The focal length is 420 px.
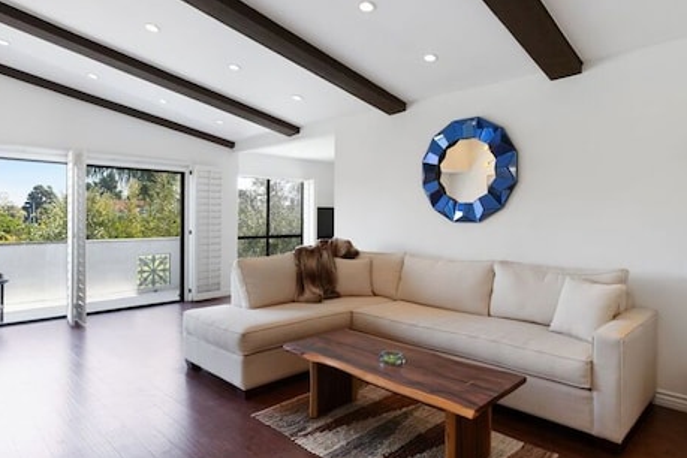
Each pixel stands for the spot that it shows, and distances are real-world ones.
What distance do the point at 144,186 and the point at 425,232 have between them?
426 centimetres

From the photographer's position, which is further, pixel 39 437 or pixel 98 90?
pixel 98 90

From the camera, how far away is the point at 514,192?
366 cm

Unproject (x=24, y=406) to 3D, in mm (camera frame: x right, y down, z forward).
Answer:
(-2130, 1181, 2820)

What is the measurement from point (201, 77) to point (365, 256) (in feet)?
8.34

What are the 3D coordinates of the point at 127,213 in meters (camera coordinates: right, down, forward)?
(-3.15, -0.23, 6.11)

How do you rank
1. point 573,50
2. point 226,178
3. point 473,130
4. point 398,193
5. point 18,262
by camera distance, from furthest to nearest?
point 226,178 → point 18,262 → point 398,193 → point 473,130 → point 573,50

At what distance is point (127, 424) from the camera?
2.59 metres

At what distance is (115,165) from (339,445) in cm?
501

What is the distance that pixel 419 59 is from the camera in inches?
137

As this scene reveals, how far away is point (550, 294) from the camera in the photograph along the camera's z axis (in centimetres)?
305

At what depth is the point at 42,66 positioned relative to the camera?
460 centimetres

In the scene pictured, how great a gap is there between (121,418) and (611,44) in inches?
163

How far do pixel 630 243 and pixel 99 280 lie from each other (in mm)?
6290

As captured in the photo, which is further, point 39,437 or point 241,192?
point 241,192

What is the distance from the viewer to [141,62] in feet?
13.6

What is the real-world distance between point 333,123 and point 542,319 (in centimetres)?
331

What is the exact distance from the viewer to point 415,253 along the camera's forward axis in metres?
4.42

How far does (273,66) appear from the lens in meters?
3.94

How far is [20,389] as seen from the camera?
309 centimetres

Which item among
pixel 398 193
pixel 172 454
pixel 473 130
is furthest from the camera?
pixel 398 193

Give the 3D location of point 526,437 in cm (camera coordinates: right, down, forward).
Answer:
(106, 121, 247)

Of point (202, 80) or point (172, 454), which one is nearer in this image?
point (172, 454)
